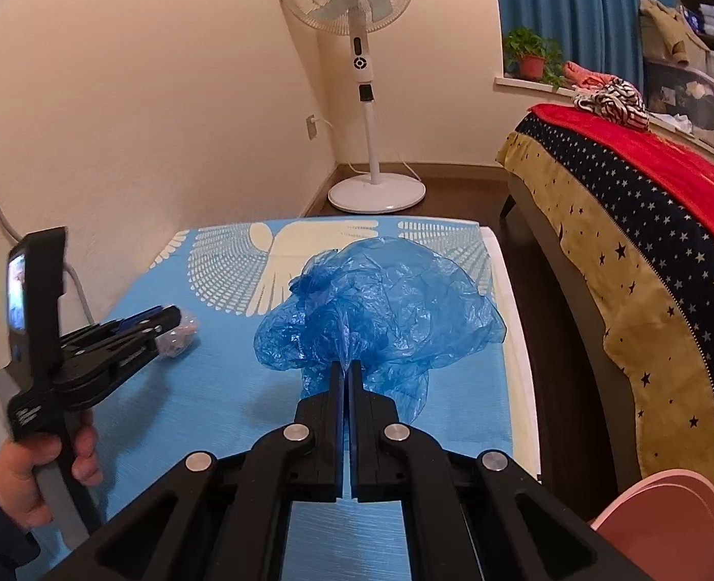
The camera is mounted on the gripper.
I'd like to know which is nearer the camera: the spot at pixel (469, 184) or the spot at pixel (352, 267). the spot at pixel (352, 267)
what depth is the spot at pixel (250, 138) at 66.4cm
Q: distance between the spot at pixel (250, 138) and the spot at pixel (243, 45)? 25.6cm
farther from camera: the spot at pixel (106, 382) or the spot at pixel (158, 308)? the spot at pixel (158, 308)
